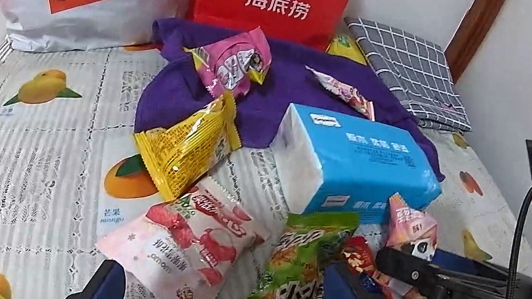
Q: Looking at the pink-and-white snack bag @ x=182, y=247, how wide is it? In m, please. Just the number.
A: 0.065
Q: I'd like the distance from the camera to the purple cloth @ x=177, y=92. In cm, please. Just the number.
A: 24.6
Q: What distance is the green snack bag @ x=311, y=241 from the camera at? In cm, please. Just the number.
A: 16.6
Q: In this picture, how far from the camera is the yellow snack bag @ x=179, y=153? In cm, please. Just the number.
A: 20.8
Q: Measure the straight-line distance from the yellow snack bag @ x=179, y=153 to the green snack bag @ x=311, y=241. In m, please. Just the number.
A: 0.107
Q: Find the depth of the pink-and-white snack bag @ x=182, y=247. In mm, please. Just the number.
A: 172
